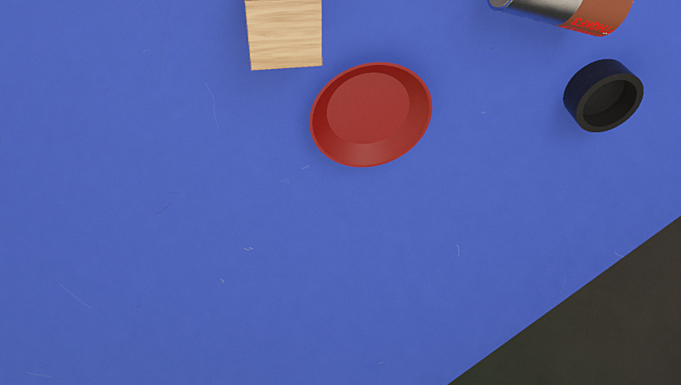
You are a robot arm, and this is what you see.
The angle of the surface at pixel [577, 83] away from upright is 1°.
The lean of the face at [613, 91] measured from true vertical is 90°.
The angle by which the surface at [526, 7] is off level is 30°.
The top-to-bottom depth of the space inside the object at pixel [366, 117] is 0.8 cm.
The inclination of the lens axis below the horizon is 48°.
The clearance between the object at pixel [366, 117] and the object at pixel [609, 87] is 8.4 cm.
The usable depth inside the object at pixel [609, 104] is 1.3 cm.
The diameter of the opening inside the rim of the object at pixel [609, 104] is 3.2 cm.
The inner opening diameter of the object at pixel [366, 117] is 6.6 cm.
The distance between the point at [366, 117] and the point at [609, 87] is 14.6 cm.
